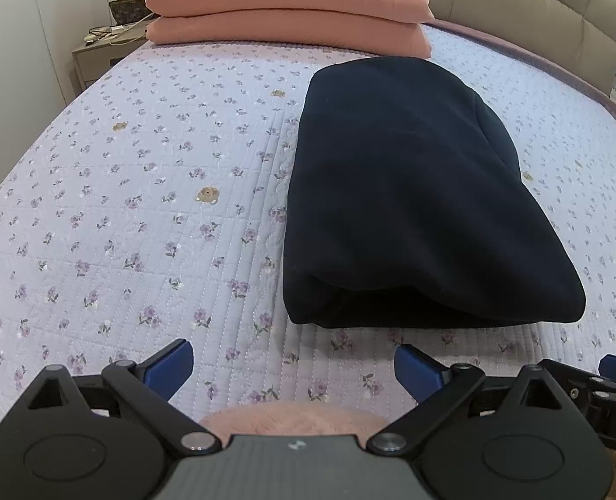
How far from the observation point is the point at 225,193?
28.3 cm

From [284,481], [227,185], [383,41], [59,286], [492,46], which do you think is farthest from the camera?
[492,46]

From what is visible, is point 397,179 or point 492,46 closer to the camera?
point 397,179

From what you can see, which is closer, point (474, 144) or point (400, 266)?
point (400, 266)

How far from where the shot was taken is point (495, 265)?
177 mm

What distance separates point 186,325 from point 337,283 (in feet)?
0.360

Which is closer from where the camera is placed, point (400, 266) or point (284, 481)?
point (284, 481)

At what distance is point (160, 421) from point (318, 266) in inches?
4.57

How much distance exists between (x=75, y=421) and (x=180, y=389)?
13.8cm

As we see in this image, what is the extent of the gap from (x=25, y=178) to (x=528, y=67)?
51.84 inches

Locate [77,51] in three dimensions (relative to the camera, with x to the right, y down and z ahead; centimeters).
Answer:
(-85.0, -77.4, 83.3)

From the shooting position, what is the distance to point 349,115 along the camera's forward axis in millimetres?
233

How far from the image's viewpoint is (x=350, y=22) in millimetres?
499

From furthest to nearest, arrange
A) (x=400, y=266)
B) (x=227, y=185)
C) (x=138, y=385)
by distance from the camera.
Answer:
1. (x=227, y=185)
2. (x=400, y=266)
3. (x=138, y=385)

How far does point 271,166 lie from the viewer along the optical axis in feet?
1.017

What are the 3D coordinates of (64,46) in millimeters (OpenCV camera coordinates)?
(-937, -832, 833)

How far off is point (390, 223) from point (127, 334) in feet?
0.615

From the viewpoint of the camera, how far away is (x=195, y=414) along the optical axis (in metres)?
0.171

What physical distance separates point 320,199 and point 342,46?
51.8 cm

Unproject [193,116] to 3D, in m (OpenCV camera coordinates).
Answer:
(-0.137, -0.164, 0.358)

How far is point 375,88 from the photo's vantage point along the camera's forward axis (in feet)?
0.862

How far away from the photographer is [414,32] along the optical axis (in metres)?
0.519

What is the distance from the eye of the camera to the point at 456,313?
0.715ft
